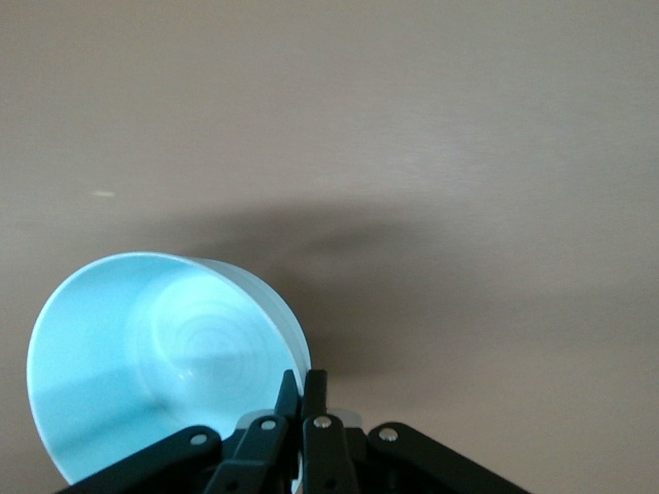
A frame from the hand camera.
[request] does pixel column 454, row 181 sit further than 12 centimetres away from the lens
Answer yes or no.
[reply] Yes.
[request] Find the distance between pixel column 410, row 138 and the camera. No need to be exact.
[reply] 24 centimetres.
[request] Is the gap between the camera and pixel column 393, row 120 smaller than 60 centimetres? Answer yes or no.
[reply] Yes.
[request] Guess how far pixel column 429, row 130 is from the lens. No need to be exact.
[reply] 23 centimetres.
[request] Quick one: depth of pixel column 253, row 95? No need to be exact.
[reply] 24 centimetres.
